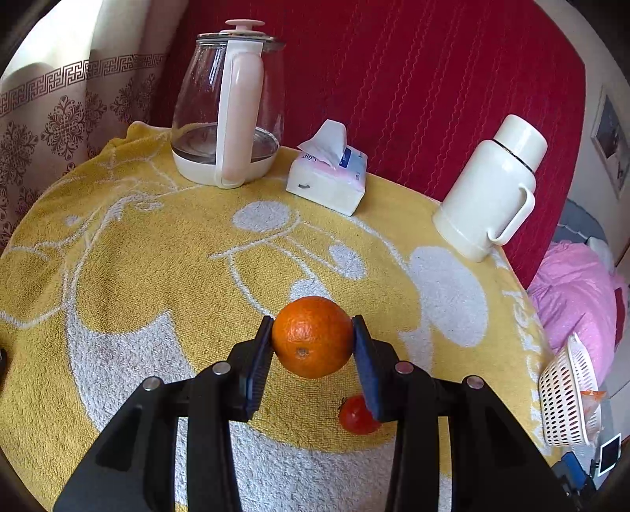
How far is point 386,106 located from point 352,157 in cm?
43.6

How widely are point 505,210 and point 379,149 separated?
470 millimetres

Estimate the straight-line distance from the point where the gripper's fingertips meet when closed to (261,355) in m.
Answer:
0.043

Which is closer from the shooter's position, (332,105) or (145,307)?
(145,307)

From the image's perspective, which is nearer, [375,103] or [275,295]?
[275,295]

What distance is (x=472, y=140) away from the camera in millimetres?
611

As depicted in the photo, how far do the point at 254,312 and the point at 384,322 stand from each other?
0.111 metres

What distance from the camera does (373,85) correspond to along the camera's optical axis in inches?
21.80

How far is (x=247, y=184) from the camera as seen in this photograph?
0.286 metres

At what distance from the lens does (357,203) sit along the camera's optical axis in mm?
287

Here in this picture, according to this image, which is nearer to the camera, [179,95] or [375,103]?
[179,95]

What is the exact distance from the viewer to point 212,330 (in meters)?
0.153

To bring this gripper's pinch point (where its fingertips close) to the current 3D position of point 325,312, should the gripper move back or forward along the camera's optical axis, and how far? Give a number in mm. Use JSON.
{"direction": "back", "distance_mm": 25}

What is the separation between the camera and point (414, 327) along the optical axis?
0.207 meters

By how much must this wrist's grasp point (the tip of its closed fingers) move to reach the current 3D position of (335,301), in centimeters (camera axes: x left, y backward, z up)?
(-2.0, -7.3, 0.0)

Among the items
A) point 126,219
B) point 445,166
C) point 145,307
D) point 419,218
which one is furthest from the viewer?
point 445,166

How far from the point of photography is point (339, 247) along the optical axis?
0.246 metres

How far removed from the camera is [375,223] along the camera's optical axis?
0.309 metres

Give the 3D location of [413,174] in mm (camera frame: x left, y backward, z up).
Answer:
(-317, -682, 267)

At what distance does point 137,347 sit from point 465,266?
0.393 meters

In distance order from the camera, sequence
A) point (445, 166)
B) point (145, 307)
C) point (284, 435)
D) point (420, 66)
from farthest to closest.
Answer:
point (445, 166), point (420, 66), point (145, 307), point (284, 435)

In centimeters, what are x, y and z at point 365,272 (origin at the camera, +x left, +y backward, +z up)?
(-5.1, -23.0, -1.2)

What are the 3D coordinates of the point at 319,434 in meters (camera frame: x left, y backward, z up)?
(-0.004, -0.124, -0.110)

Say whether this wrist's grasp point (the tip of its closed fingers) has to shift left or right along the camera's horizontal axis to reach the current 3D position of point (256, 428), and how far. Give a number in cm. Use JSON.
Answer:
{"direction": "left", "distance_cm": 3.3}

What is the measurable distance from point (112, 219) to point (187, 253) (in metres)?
0.094

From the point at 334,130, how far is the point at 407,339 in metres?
0.294

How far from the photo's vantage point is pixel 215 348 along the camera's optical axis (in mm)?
145
